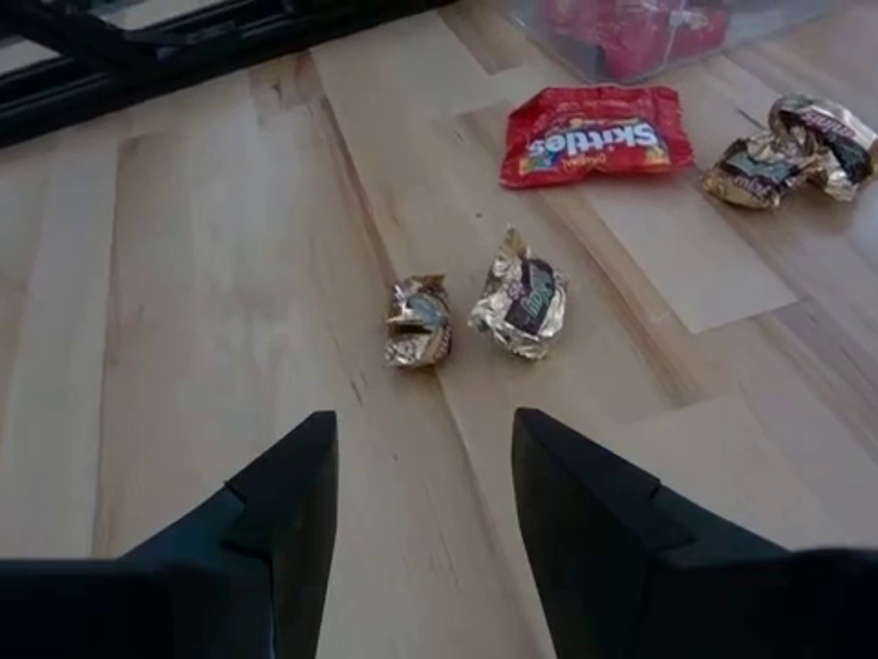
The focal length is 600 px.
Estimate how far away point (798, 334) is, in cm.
20.7
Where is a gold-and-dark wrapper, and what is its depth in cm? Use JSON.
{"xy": [518, 312], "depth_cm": 21.7}
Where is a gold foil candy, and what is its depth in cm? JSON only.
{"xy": [811, 119], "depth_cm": 23.7}
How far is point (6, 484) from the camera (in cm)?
23.8
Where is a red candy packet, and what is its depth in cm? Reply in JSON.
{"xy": [588, 129], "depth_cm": 28.1}
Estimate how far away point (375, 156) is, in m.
0.322
